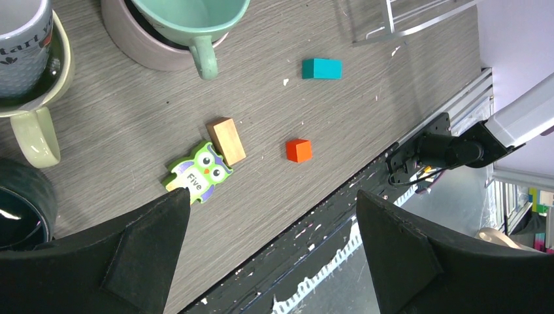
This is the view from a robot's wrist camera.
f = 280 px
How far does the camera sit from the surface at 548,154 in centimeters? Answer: 68.6
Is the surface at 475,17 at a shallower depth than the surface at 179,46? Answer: Nope.
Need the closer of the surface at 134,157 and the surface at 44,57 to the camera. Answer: surface at 44,57
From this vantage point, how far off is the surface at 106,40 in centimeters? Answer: 26.3
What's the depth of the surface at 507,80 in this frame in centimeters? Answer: 66.2
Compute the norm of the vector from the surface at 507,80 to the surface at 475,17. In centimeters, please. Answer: 18.1
